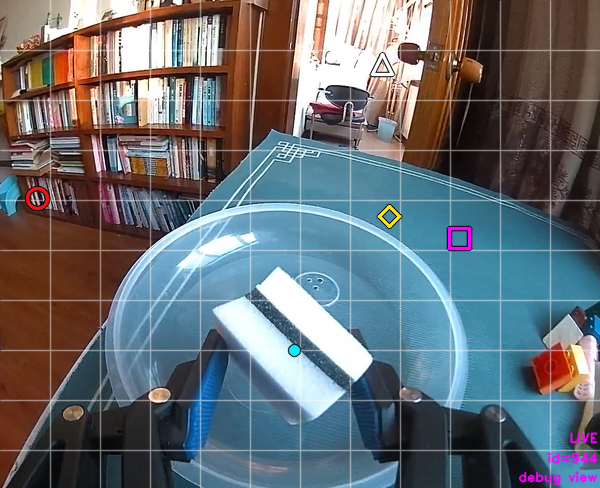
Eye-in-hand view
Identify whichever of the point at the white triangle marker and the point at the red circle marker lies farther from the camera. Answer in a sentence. The more distant is the point at the white triangle marker.
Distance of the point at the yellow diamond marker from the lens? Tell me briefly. Depth: 0.346 metres.
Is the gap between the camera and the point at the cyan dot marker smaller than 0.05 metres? No.
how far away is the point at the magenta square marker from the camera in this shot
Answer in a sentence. It's about 0.330 metres away.
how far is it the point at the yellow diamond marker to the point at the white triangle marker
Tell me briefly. Just about 4.241 metres.
